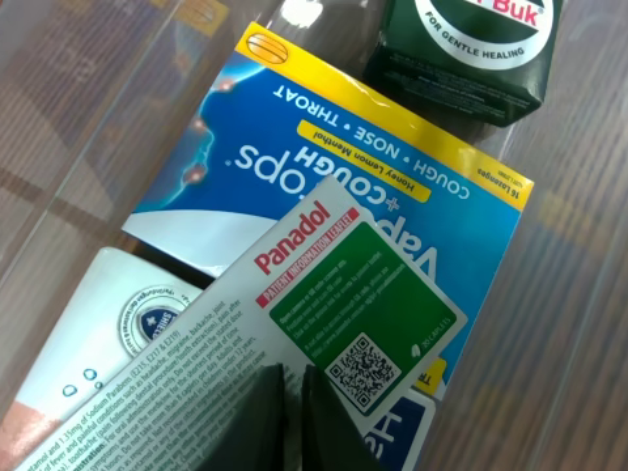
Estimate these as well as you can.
- the spot at pixel <416, 242> depth estimate: 14 cm
- which farther the spot at pixel <573, 134> or the spot at pixel <4, 444>: the spot at pixel <573, 134>
- depth reading for the spot at pixel <175, 217>: 13 cm
- point-to-point distance the spot at pixel <416, 202>–the spot at pixel <573, 134>: 10 cm
- measured depth of the spot at pixel <450, 242>: 14 cm
- sensor-to-spot at pixel <416, 202> distance: 14 cm
